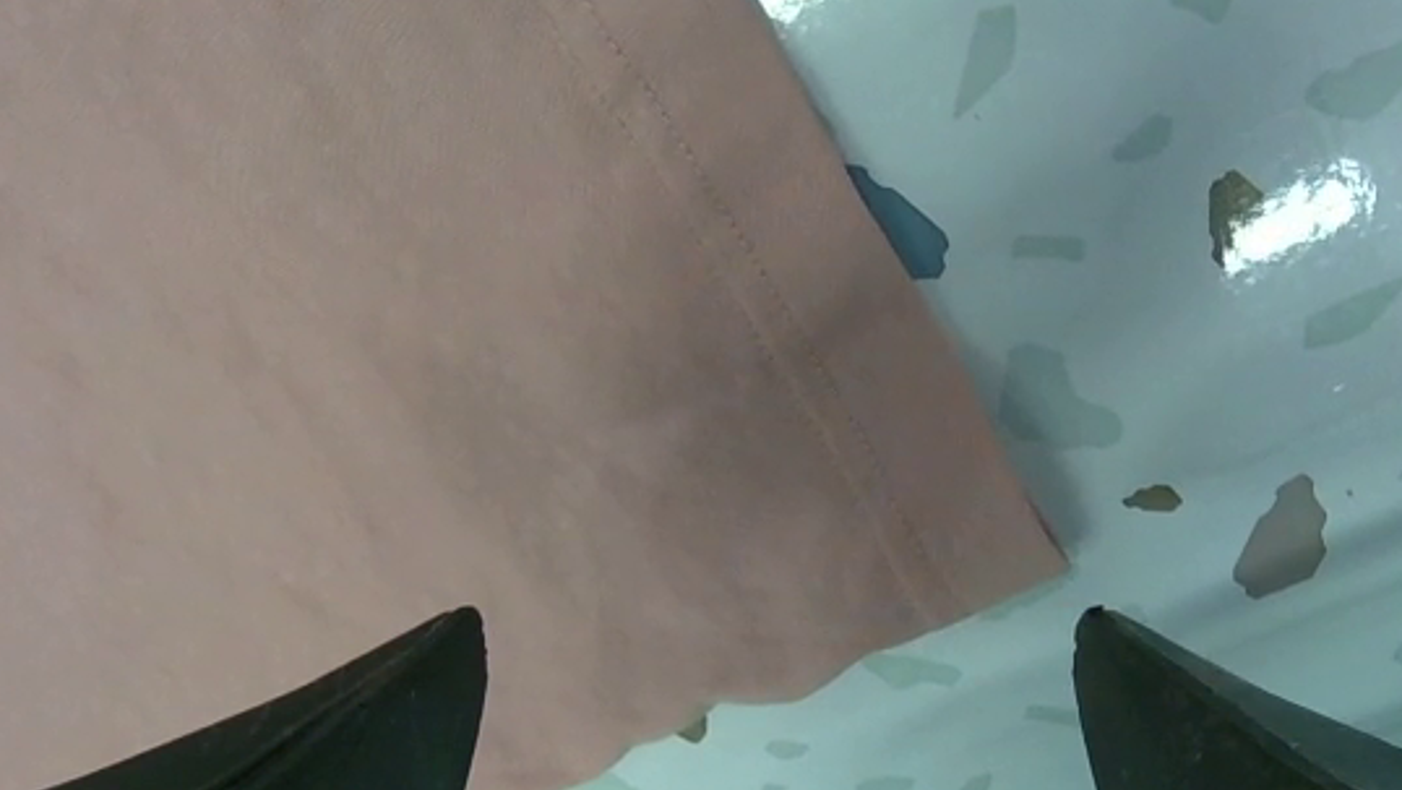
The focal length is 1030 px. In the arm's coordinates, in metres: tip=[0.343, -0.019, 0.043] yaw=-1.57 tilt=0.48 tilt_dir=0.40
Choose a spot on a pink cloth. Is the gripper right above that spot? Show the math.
Pink cloth: pixel (410, 256)
Spot straight below the gripper: (818, 533)
Gap right in the image: about -0.070 m
Gap up in the image: about 0.046 m
Image right, in the arm's axes = (cos(yaw), sin(yaw)) = (cos(-1.57), sin(-1.57)) = (0.001, -1.000)
Image up, in the arm's axes = (-sin(yaw), cos(yaw)) = (1.000, 0.001)
Move = gap right * image right + gap up * image up = -0.070 * (0.001, -1.000) + 0.046 * (1.000, 0.001) = (0.046, 0.070) m
New position = tip + move = (0.343, -0.019) + (0.046, 0.070) = (0.389, 0.051) m
Distance to move = sqrt(0.046^2 + 0.070^2) = 0.084 m
Lined up (within 0.02 m)? 0.084 >= 0.02, so no
